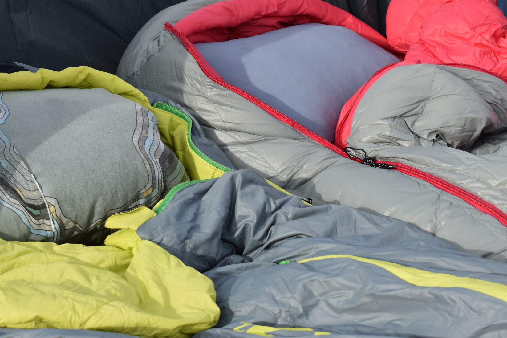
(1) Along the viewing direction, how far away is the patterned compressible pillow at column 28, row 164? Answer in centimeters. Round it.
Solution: I'd estimate 121 centimeters.
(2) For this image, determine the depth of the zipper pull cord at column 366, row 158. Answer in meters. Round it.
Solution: Close to 1.44 meters.
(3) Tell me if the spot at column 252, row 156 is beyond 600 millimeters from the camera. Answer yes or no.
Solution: Yes.
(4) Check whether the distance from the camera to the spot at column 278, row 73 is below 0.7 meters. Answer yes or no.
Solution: No.
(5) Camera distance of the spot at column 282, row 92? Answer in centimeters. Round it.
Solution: I'd estimate 157 centimeters.
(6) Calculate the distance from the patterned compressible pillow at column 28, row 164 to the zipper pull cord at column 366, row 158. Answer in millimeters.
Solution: Roughly 520 millimeters in a straight line.
